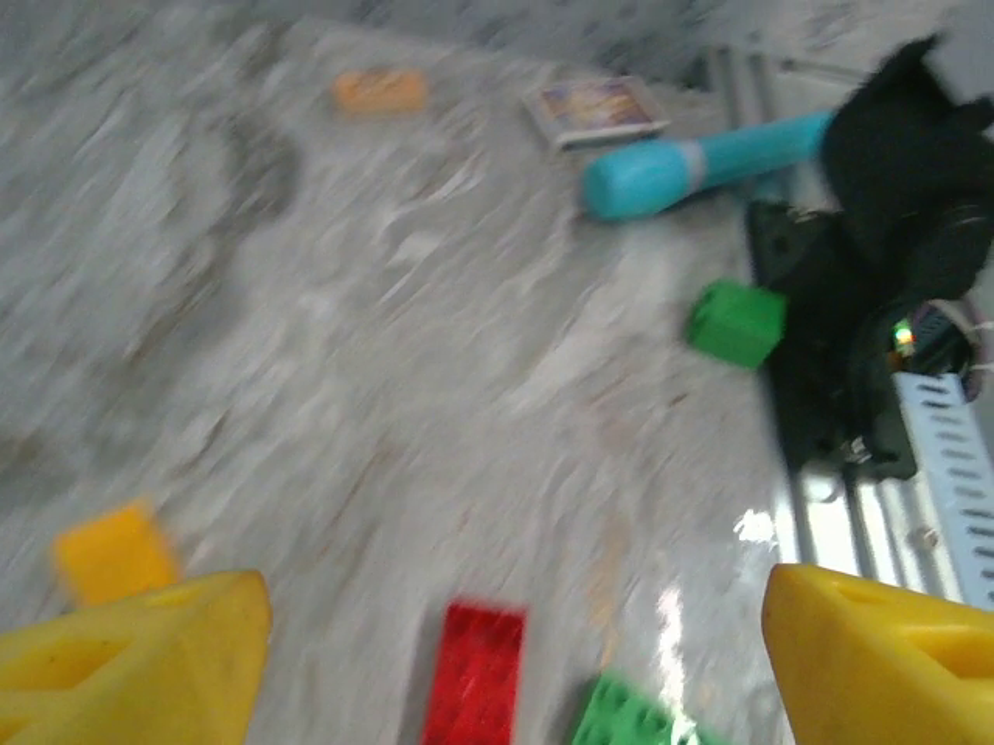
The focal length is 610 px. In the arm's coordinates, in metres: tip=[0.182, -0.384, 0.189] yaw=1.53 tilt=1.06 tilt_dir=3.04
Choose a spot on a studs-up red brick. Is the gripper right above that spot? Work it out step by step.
Studs-up red brick: pixel (474, 691)
Spot straight below the gripper: (466, 715)
Error right in the image ≈ 0.003 m
Error up in the image ≈ 0.008 m
Image right, in the arm's axes = (cos(yaw), sin(yaw)) = (cos(1.53), sin(1.53)) = (0.041, 0.999)
Image up, in the arm's axes = (-sin(yaw), cos(yaw)) = (-0.999, 0.041)
Move = error right × image right + error up × image up = 0.003 × (0.041, 0.999) + 0.008 × (-0.999, 0.041) = (-0.008, 0.003) m
Target = tip + move = (0.182, -0.384) + (-0.008, 0.003) = (0.174, -0.381) m
Distance to move = √((-0.008)² + 0.003²) = 0.009 m
Lined up (within 0.02 m)? 0.009 < 0.02, so yes
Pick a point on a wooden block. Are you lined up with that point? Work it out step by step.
Wooden block: pixel (370, 92)
Spot straight below the gripper: (466, 715)
Error right in the image ≈ -0.082 m
Error up in the image ≈ 0.376 m
Image right, in the arm's axes = (cos(yaw), sin(yaw)) = (cos(1.53), sin(1.53)) = (0.041, 0.999)
Image up, in the arm's axes = (-sin(yaw), cos(yaw)) = (-0.999, 0.041)
Move = error right × image right + error up × image up = -0.082 × (0.041, 0.999) + 0.376 × (-0.999, 0.041) = (-0.379, -0.067) m
Target = tip + move = (0.182, -0.384) + (-0.379, -0.067) = (-0.197, -0.451) m
Distance to move = √((-0.379)² + (-0.067)²) = 0.385 m
Lined up (within 0.02 m)? 0.385 ≥ 0.02, so no
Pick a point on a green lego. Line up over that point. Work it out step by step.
Green lego: pixel (736, 318)
Spot straight below the gripper: (466, 715)
Error right in the image ≈ 0.136 m
Error up in the image ≈ 0.188 m
Image right, in the arm's axes = (cos(yaw), sin(yaw)) = (cos(1.53), sin(1.53)) = (0.041, 0.999)
Image up, in the arm's axes = (-sin(yaw), cos(yaw)) = (-0.999, 0.041)
Move = error right × image right + error up × image up = 0.136 × (0.041, 0.999) + 0.188 × (-0.999, 0.041) = (-0.182, 0.144) m
Target = tip + move = (0.182, -0.384) + (-0.182, 0.144) = (0.000, -0.240) m
Distance to move = √((-0.182)² + 0.144²) = 0.232 m
Lined up before the move (within 0.02 m)? 0.232 ≥ 0.02, so no
